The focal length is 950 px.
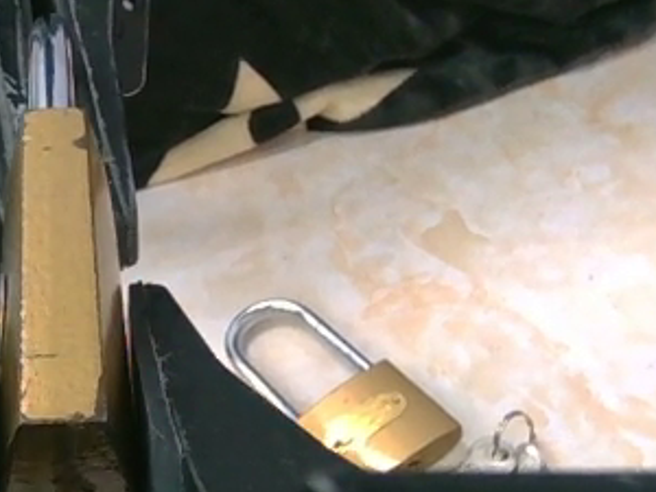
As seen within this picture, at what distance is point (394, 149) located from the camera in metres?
0.541

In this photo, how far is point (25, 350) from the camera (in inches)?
3.92

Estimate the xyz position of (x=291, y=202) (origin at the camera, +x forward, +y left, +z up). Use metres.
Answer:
(0.526, 0.021, 0.024)

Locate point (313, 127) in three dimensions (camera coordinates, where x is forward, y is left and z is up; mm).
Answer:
(564, 10, 69)

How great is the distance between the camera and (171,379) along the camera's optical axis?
10.3cm

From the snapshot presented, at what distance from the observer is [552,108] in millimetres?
546

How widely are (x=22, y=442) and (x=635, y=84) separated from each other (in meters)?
0.502

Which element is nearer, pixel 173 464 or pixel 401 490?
pixel 401 490

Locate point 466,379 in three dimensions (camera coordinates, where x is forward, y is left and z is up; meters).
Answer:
(0.432, -0.056, -0.056)

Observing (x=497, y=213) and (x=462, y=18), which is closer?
(x=497, y=213)

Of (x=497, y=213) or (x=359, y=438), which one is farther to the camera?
(x=497, y=213)

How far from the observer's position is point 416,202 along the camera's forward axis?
0.512 meters

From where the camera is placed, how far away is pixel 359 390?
415 millimetres

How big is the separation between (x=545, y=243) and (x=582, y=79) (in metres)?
0.125

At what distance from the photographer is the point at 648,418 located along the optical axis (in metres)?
0.410

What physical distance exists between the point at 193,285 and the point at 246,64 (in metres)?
0.124

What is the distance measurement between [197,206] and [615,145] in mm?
218

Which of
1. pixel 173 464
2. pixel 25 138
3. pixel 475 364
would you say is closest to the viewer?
pixel 173 464

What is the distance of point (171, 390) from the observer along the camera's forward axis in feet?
0.328

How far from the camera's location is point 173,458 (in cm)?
8.3

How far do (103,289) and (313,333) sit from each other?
1.159 ft

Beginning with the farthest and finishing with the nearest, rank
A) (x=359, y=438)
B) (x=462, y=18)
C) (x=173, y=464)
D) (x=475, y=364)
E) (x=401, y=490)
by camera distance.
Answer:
(x=462, y=18) > (x=475, y=364) > (x=359, y=438) > (x=173, y=464) > (x=401, y=490)

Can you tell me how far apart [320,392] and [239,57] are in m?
0.187
